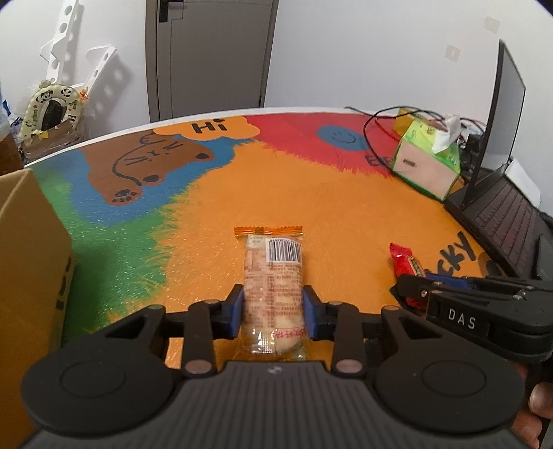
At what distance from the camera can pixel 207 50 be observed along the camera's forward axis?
4.421 ft

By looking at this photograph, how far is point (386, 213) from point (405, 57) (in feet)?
2.792

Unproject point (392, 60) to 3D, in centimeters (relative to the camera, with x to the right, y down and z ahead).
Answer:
(46.6, -67.4, 77.2)

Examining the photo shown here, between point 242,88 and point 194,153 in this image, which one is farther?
point 242,88

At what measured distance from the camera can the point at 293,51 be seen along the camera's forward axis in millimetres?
1306

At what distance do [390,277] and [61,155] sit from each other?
47.2 cm

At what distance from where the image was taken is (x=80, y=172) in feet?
0.862

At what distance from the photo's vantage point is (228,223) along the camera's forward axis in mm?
236

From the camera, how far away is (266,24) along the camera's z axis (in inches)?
53.39

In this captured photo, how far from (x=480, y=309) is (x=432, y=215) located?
0.769 ft

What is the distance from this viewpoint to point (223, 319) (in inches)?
4.10

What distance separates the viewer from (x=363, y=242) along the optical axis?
24.1 cm

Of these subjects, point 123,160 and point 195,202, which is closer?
point 195,202

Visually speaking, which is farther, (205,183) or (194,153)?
(194,153)

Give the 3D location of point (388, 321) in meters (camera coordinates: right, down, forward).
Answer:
(0.043, 0.034, 0.085)

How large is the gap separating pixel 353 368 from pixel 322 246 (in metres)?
0.174

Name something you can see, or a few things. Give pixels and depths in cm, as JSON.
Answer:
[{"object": "biscuit pack", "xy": [272, 276], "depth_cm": 15.2}]

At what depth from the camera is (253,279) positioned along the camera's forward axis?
150 millimetres
